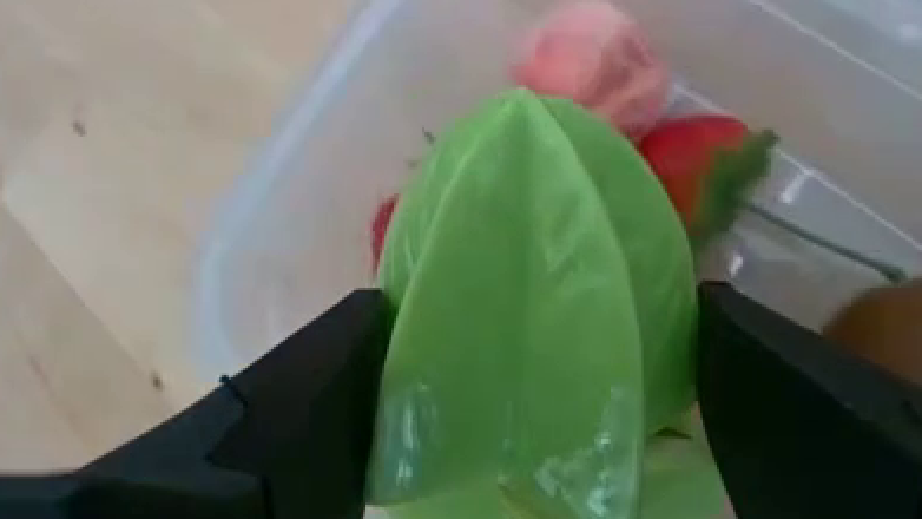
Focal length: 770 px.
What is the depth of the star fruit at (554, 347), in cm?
10.0
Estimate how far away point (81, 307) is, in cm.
22.7
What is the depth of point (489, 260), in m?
0.093
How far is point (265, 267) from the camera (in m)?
0.203
